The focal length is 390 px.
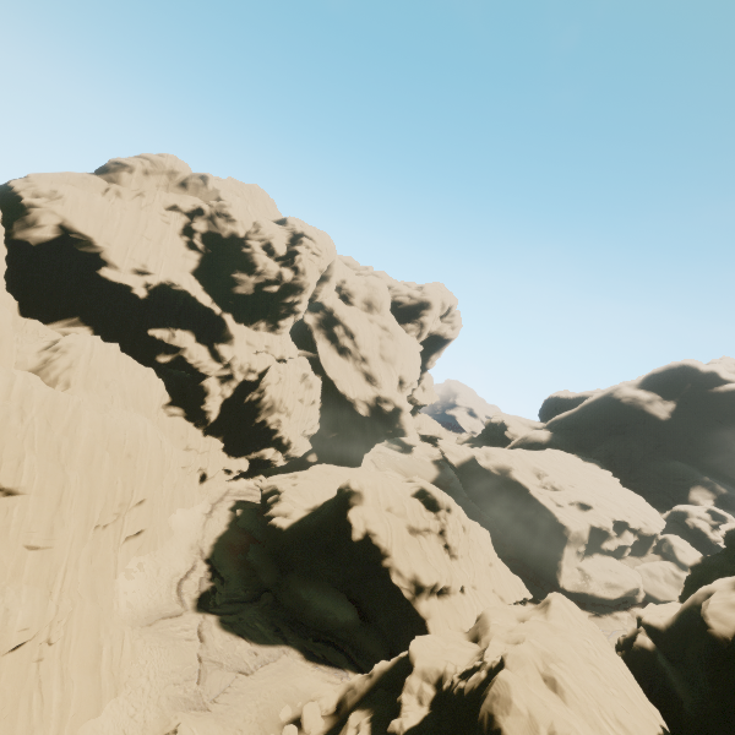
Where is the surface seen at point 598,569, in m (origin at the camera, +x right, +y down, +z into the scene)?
(31.16, 27.11, 52.60)

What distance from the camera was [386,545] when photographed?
32303 millimetres

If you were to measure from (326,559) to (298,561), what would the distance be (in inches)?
96.9

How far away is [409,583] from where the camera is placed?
103 ft

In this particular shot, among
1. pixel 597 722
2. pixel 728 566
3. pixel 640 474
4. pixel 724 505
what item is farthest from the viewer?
pixel 640 474

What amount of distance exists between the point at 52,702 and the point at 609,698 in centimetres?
2471

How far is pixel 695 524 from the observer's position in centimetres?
6120

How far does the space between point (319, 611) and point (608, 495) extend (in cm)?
5268

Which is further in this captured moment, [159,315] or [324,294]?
[324,294]

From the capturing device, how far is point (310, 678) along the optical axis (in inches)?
1056

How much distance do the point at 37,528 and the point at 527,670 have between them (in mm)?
24991

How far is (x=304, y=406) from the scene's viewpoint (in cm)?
6363

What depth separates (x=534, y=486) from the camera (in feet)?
208

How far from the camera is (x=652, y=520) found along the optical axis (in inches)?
2366

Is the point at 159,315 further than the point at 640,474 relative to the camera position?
No

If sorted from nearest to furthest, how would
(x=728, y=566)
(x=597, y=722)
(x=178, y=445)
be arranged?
(x=597, y=722)
(x=728, y=566)
(x=178, y=445)

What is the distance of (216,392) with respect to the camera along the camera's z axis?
5007cm

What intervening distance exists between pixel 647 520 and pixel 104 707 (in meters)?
68.6

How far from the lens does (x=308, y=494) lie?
4069 cm

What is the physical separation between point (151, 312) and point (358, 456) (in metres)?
41.3

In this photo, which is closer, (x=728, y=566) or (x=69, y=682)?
(x=69, y=682)

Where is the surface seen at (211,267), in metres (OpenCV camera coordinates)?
(-21.96, -14.12, 55.61)

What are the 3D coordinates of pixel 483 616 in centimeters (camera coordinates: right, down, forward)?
(749, 1604, 2543)
